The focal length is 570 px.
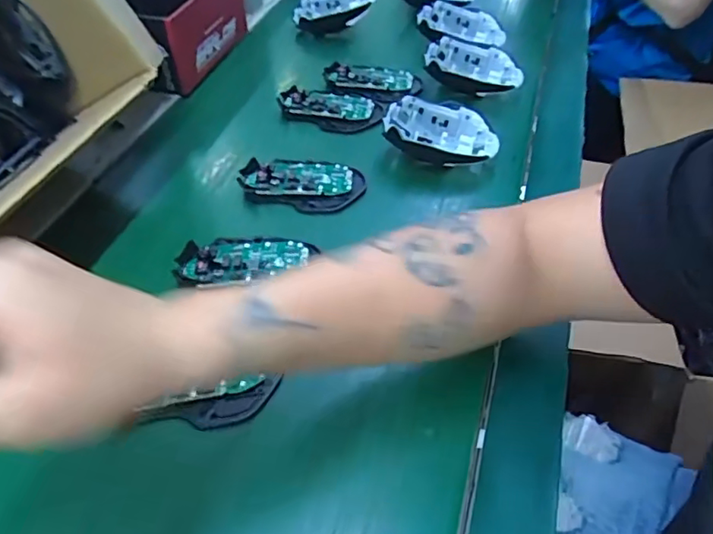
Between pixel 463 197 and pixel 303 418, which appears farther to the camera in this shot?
pixel 463 197

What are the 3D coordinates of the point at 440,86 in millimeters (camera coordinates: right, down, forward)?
(101, -215, 676)

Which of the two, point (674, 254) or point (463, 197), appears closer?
point (674, 254)

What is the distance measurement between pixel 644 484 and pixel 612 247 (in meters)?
0.286

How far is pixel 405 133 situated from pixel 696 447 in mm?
598

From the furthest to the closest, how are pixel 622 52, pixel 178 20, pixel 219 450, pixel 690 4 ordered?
pixel 622 52, pixel 690 4, pixel 178 20, pixel 219 450

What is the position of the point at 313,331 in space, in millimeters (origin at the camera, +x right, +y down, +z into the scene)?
(-21, 32, 284)

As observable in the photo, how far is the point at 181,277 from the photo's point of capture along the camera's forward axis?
0.465m

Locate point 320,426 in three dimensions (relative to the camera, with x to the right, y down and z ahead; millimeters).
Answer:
(-23, 107, 386)

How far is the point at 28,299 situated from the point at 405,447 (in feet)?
0.815

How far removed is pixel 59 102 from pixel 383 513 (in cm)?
43.7

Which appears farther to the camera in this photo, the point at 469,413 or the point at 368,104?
the point at 368,104

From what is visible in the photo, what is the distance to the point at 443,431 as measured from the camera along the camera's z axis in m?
0.384

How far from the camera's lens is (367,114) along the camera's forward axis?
63.2 centimetres

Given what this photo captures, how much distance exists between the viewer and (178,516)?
0.356 metres

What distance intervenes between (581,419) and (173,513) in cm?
37.0

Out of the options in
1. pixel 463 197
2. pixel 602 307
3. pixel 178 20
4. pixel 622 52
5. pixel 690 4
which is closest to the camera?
pixel 602 307

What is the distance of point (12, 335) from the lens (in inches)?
8.44

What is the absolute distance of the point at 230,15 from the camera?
2.422ft

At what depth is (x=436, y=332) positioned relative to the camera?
32.2 centimetres

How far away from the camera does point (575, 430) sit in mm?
527

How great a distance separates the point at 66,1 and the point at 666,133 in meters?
0.823

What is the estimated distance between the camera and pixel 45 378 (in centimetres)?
21.5
